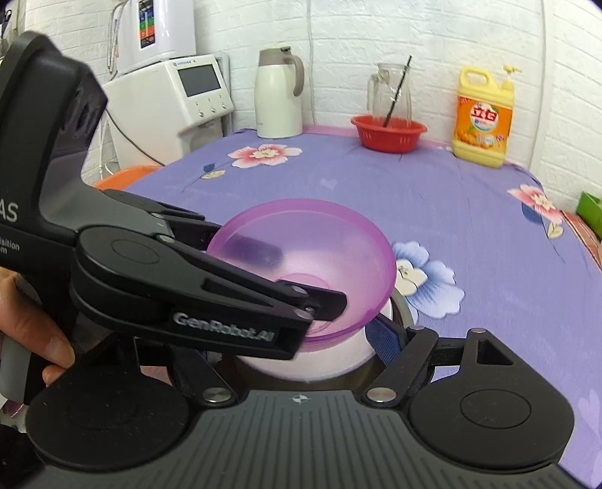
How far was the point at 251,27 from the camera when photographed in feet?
2.182

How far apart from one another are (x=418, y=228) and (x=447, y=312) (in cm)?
13.9

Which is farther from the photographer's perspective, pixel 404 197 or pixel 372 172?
pixel 372 172

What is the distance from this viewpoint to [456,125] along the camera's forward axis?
1.812 ft

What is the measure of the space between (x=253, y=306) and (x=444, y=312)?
202mm

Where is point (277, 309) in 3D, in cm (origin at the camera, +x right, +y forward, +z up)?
(-0.8, 9.1, -2.1)

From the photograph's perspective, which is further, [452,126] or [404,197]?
[452,126]

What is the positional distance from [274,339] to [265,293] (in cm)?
1.7

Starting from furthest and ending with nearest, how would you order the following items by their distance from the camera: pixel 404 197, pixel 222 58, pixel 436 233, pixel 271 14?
pixel 222 58 > pixel 271 14 > pixel 404 197 > pixel 436 233

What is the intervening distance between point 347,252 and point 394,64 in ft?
1.831

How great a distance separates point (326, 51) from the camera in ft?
2.125

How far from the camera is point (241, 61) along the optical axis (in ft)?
2.446

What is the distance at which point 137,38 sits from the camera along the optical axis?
1.908ft

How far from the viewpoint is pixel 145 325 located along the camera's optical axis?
6.5 cm

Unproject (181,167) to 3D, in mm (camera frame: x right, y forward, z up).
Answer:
(-262, 561, 169)

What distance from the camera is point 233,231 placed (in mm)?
142

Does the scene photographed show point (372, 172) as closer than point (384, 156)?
Yes

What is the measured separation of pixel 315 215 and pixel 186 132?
760 millimetres

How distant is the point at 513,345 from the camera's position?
0.180 metres

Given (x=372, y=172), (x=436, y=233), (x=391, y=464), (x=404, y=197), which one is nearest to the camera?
(x=391, y=464)

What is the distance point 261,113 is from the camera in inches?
27.30

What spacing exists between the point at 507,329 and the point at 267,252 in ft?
0.729

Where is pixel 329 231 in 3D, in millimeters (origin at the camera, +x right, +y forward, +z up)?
(15, 152, 7)
